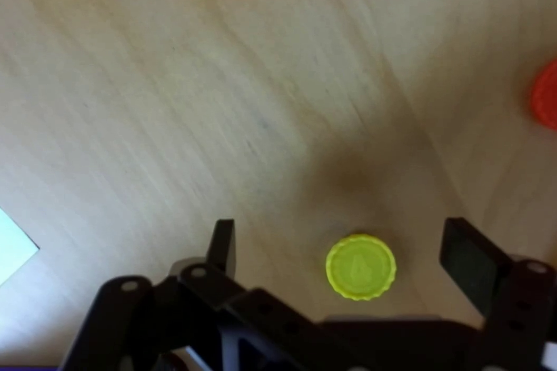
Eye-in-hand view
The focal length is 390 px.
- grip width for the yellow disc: 0.032 m
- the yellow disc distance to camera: 0.180 m
